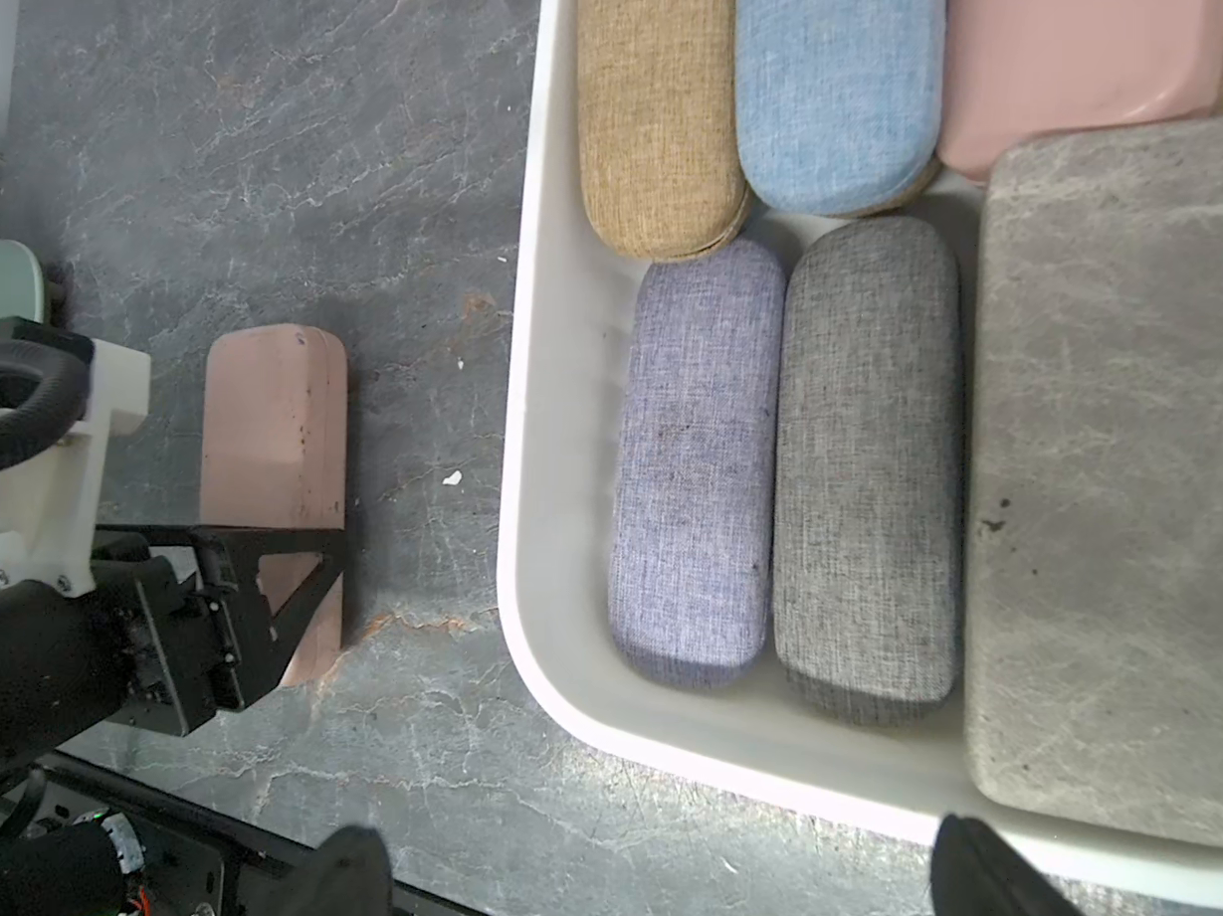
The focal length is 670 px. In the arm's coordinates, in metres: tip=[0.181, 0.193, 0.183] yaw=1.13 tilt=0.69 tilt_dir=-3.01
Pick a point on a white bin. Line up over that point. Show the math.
White bin: at (526, 500)
Where the gripper would land: (838, 684)
Offset right in the image ≈ -0.101 m
Offset up in the image ≈ 0.056 m
Image right, in the arm's axes = (cos(yaw), sin(yaw)) = (cos(1.13), sin(1.13)) = (0.427, 0.904)
Image up, in the arm's axes = (-sin(yaw), cos(yaw)) = (-0.904, 0.427)
Move = offset right × image right + offset up × image up = -0.101 × (0.427, 0.904) + 0.056 × (-0.904, 0.427) = (-0.094, -0.067) m
Target = tip + move = (0.181, 0.193) + (-0.094, -0.067) = (0.087, 0.126) m
Length of the move = √((-0.094)² + (-0.067)²) = 0.115 m
Already lined up (within 0.02 m)? 0.115 ≥ 0.02, so no
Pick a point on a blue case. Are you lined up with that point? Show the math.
Blue case: at (839, 35)
Where the gripper would land: (838, 684)
Offset right in the image ≈ 0.012 m
Offset up in the image ≈ 0.176 m
Image right, in the arm's axes = (cos(yaw), sin(yaw)) = (cos(1.13), sin(1.13)) = (0.427, 0.904)
Image up, in the arm's axes = (-sin(yaw), cos(yaw)) = (-0.904, 0.427)
Move = offset right × image right + offset up × image up = 0.012 × (0.427, 0.904) + 0.176 × (-0.904, 0.427) = (-0.154, 0.086) m
Target = tip + move = (0.181, 0.193) + (-0.154, 0.086) = (0.027, 0.279) m
Length of the move = √((-0.154)² + 0.086²) = 0.176 m
Lined up (within 0.02 m)? 0.176 ≥ 0.02, so no
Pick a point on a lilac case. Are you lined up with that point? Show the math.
Lilac case: at (695, 469)
Where the gripper would land: (838, 684)
Offset right in the image ≈ -0.047 m
Offset up in the image ≈ 0.067 m
Image right, in the arm's axes = (cos(yaw), sin(yaw)) = (cos(1.13), sin(1.13)) = (0.427, 0.904)
Image up, in the arm's axes = (-sin(yaw), cos(yaw)) = (-0.904, 0.427)
Move = offset right × image right + offset up × image up = -0.047 × (0.427, 0.904) + 0.067 × (-0.904, 0.427) = (-0.081, -0.014) m
Target = tip + move = (0.181, 0.193) + (-0.081, -0.014) = (0.100, 0.179) m
Length of the move = √((-0.081)² + (-0.014)²) = 0.082 m
Lined up (within 0.02 m)? 0.082 ≥ 0.02, so no
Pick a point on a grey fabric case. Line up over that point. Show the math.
Grey fabric case: at (866, 458)
Where the gripper would land: (838, 684)
Offset right in the image ≈ 0.012 m
Offset up in the image ≈ 0.069 m
Image right, in the arm's axes = (cos(yaw), sin(yaw)) = (cos(1.13), sin(1.13)) = (0.427, 0.904)
Image up, in the arm's axes = (-sin(yaw), cos(yaw)) = (-0.904, 0.427)
Move = offset right × image right + offset up × image up = 0.012 × (0.427, 0.904) + 0.069 × (-0.904, 0.427) = (-0.057, 0.040) m
Target = tip + move = (0.181, 0.193) + (-0.057, 0.040) = (0.124, 0.233) m
Length of the move = √((-0.057)² + 0.040²) = 0.070 m
Already lined up (within 0.02 m)? 0.070 ≥ 0.02, so no
